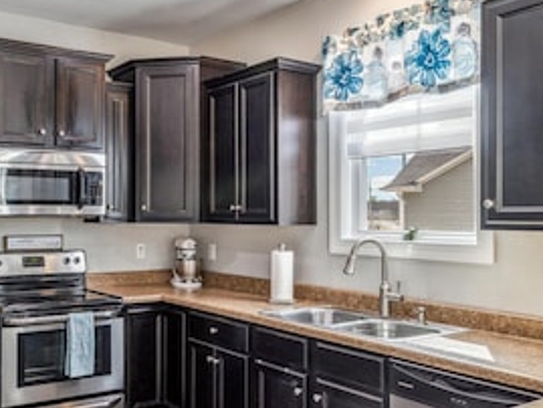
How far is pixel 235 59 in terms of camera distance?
436 centimetres

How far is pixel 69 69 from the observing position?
3620 millimetres

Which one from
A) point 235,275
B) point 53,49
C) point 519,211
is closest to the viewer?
point 519,211

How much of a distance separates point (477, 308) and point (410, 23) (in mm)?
1408

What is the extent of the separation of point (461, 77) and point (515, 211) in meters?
0.85

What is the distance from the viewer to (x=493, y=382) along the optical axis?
2.20 meters

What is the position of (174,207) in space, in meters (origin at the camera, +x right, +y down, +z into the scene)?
(-0.66, 0.02, 3.99)

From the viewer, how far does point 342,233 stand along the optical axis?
358cm

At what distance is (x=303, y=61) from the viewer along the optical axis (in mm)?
3763

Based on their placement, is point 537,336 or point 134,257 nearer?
point 537,336

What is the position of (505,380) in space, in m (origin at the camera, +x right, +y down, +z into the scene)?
(0.76, 0.59, 2.16)

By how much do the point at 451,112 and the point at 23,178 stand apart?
2415 millimetres

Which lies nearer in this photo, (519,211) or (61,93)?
(519,211)

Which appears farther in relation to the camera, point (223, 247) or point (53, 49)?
point (223, 247)

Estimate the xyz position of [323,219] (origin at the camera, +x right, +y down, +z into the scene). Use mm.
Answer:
(286, 90, 3674)

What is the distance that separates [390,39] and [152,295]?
81.1 inches

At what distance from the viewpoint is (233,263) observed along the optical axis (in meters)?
4.30

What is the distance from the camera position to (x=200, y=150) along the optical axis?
402 centimetres

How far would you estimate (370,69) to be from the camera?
338 cm

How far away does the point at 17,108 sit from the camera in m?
3.41

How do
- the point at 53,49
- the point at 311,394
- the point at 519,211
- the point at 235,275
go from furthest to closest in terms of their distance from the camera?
the point at 235,275, the point at 53,49, the point at 311,394, the point at 519,211

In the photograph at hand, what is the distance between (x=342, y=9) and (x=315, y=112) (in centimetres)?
60

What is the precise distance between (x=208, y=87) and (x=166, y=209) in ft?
2.81
